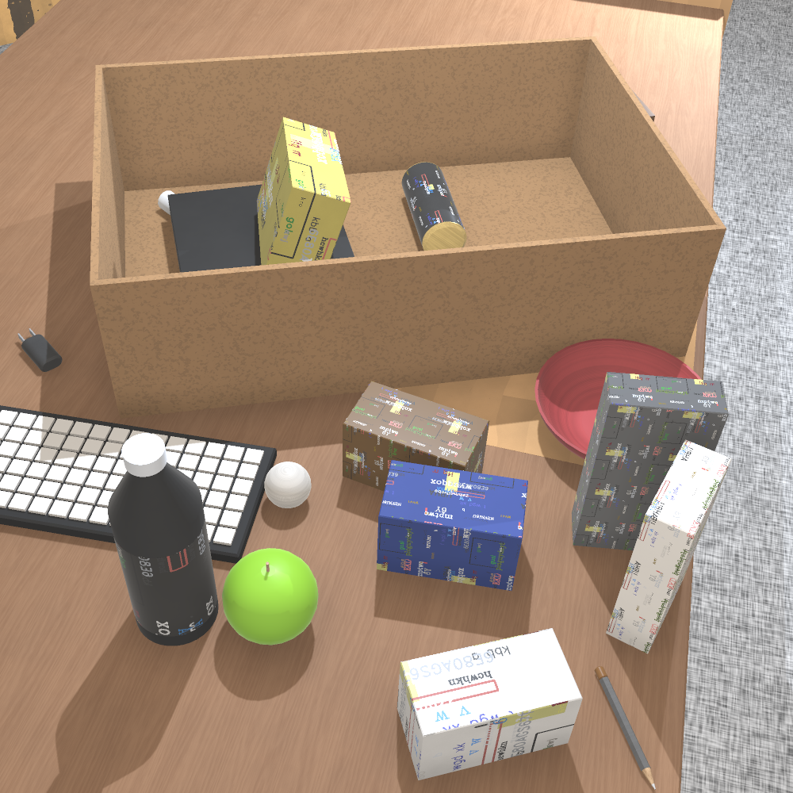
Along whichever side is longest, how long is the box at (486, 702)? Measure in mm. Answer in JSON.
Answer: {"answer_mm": 136}
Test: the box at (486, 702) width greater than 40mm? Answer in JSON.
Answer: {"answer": true}
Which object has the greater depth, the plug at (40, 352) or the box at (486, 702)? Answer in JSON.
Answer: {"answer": "plug"}
